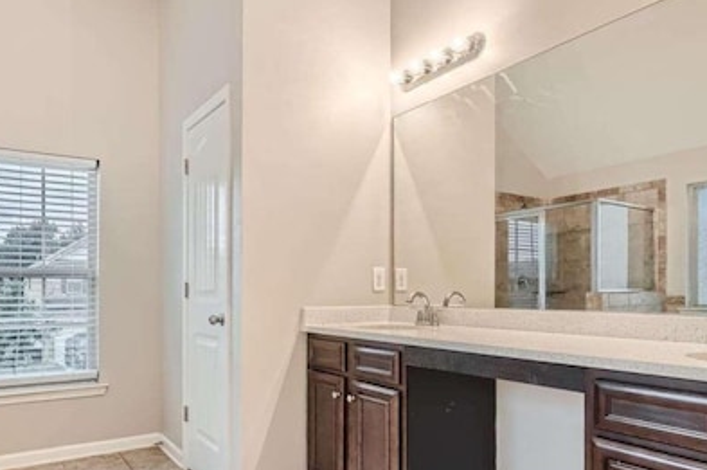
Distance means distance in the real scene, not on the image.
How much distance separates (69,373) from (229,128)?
6.66 feet

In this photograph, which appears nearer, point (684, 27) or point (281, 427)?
point (684, 27)

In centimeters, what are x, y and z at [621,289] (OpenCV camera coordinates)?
(98, 20, 200)

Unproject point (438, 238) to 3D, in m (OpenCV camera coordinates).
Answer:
(0.43, 0.03, 2.82)

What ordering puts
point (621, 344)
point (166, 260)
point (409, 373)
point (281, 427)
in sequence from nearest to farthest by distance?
point (621, 344) → point (409, 373) → point (281, 427) → point (166, 260)

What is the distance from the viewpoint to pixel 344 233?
9.38 ft

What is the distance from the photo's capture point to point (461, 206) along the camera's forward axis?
273 centimetres

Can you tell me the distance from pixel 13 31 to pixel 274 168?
2093 mm

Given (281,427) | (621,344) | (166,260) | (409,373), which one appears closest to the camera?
(621,344)

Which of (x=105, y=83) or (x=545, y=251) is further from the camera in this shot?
(x=105, y=83)

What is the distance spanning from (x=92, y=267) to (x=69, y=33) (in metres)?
1.50

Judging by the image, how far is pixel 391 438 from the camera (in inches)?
84.1

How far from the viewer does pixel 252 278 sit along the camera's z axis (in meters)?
2.57

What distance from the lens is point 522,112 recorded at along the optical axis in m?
2.44

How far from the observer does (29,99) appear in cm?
349

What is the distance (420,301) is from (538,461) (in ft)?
3.21

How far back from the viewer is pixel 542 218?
232 cm

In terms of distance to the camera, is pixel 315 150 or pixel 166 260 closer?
pixel 315 150

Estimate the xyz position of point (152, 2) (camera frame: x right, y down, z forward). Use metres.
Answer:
(-1.40, -1.59, 4.01)

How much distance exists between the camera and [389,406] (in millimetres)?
2155

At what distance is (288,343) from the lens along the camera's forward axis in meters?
2.66

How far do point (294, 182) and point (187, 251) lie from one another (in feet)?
3.18

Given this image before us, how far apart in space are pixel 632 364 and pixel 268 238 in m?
1.71
